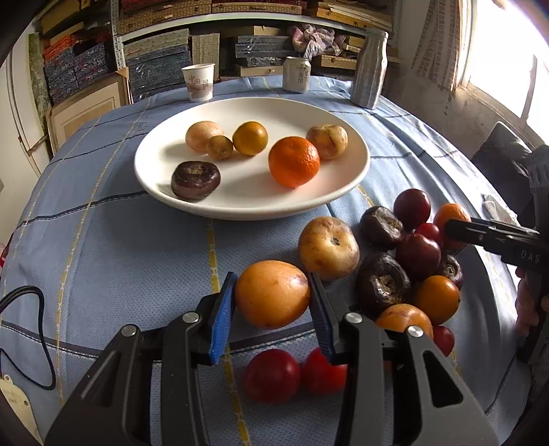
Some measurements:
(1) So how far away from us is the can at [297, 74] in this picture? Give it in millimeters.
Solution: 389
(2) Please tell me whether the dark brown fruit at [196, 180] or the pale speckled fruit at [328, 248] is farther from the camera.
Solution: dark brown fruit
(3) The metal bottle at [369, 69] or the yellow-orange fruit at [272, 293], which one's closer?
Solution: yellow-orange fruit
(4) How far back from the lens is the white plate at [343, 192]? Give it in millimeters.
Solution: 147
